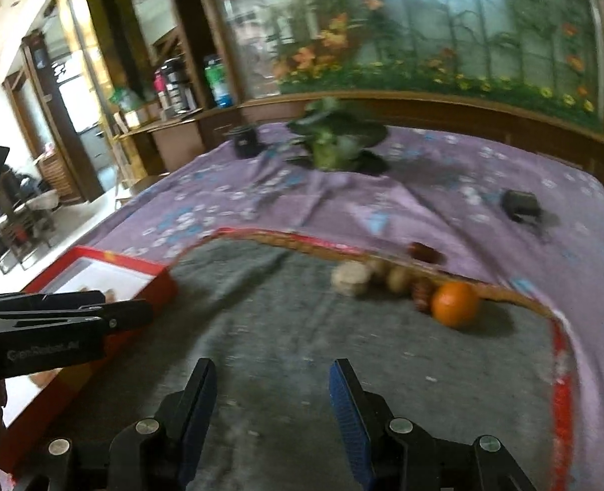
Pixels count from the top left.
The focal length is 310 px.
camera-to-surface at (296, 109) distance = 139.0 cm
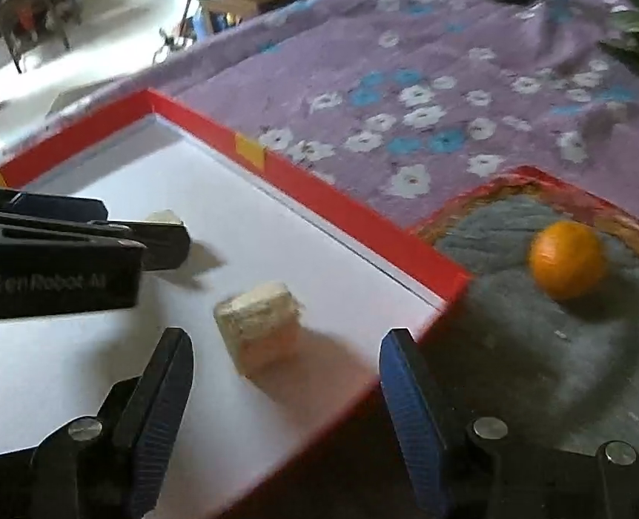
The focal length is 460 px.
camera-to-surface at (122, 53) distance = 220.7 cm
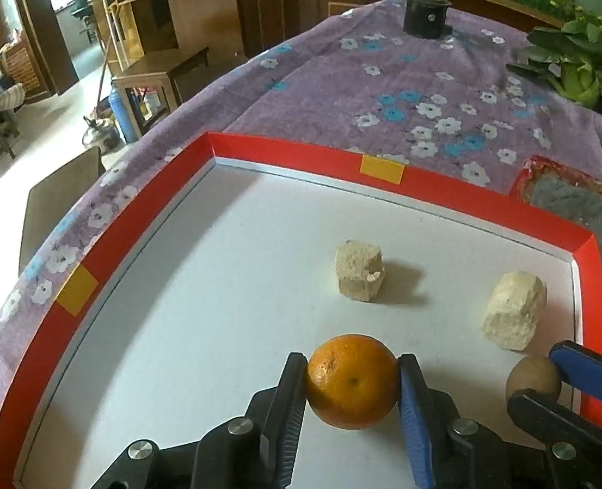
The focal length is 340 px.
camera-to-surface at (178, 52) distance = 120.9 cm
